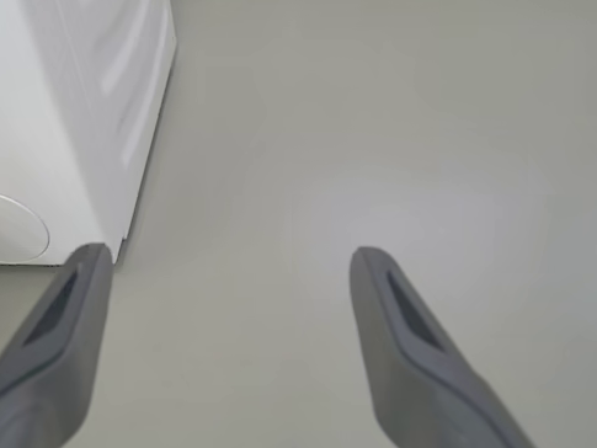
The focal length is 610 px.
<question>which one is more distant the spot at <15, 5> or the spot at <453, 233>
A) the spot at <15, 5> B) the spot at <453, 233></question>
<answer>B</answer>
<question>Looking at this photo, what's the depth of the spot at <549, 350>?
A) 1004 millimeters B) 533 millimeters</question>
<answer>B</answer>
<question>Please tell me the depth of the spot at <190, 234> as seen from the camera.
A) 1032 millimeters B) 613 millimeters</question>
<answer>B</answer>
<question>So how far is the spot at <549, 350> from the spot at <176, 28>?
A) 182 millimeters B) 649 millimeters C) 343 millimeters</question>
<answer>B</answer>
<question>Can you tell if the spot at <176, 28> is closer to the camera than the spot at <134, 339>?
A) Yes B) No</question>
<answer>B</answer>
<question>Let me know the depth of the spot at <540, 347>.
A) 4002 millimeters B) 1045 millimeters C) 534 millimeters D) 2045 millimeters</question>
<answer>C</answer>
